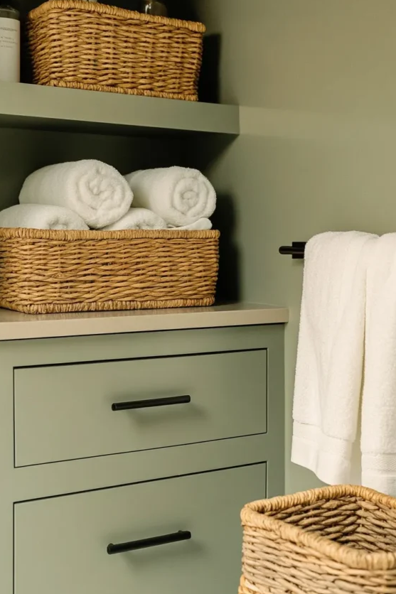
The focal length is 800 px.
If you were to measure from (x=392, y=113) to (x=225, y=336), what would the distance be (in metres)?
0.53

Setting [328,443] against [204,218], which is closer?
[328,443]

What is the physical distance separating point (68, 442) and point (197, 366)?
11.7 inches

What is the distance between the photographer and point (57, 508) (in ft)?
4.64

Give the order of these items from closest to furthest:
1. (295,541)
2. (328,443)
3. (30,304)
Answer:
1. (295,541)
2. (328,443)
3. (30,304)

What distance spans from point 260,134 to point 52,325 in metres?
0.67

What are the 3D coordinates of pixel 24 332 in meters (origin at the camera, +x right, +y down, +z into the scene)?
(-0.29, 0.06, 1.36)

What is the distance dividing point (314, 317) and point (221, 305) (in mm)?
385

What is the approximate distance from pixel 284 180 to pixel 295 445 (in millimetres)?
591

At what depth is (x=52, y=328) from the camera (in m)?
1.39

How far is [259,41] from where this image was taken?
174 centimetres

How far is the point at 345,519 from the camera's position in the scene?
4.16ft

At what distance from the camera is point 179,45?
175 centimetres

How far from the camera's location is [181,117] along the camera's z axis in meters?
1.75

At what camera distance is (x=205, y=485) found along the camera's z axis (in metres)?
1.58

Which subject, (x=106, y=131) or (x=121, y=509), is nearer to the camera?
(x=121, y=509)

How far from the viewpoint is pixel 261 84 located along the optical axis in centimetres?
175

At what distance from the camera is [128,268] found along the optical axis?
1610 millimetres

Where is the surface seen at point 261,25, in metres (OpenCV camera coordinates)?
(0.14, -0.59, 1.73)

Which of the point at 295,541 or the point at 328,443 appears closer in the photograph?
the point at 295,541

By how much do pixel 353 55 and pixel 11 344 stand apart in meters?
0.82

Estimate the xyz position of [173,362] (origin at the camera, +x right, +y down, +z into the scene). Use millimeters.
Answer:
(-48, 125, 1540)

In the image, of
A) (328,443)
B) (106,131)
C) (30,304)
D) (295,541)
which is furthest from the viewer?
(106,131)
